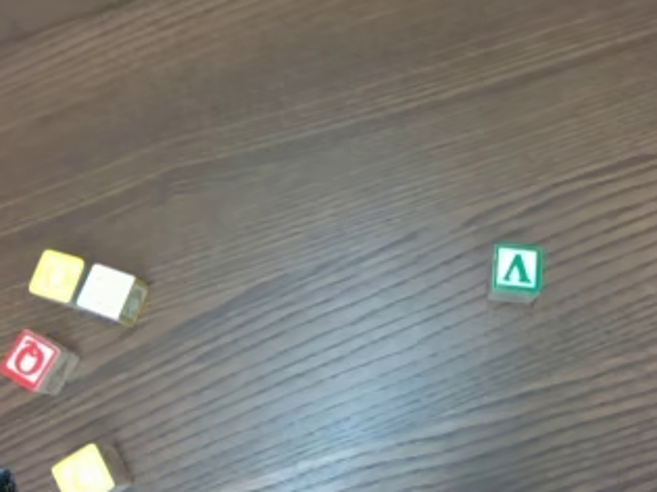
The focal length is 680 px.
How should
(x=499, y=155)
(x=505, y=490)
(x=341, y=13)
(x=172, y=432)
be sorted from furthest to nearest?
(x=341, y=13) > (x=499, y=155) > (x=172, y=432) > (x=505, y=490)

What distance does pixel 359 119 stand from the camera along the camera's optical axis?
0.485 m

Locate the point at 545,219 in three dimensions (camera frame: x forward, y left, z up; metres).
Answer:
(0.449, -0.145, 0.017)

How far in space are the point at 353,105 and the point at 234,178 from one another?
0.328ft

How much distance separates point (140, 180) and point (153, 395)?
6.03 inches

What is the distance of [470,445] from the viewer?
1.352 ft

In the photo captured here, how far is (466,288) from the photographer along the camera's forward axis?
1.447 feet

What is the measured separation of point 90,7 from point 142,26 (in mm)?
44

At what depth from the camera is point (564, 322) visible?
0.428 metres

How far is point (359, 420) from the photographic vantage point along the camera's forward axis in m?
0.424

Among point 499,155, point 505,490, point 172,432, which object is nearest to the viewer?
point 505,490

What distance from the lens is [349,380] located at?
432mm

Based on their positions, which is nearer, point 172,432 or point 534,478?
point 534,478

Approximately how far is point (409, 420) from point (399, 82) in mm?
238

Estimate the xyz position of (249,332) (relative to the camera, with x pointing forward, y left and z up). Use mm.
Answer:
(448, 52, -57)

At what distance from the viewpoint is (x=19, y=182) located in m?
0.499

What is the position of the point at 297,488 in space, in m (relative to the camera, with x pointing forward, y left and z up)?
(0.416, 0.019, -0.150)

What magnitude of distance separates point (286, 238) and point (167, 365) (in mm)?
115

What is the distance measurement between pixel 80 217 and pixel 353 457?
254 mm

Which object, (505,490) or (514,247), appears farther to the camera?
(514,247)

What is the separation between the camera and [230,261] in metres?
0.464

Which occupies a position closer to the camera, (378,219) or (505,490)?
(505,490)

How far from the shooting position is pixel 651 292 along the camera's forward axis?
1.401 ft
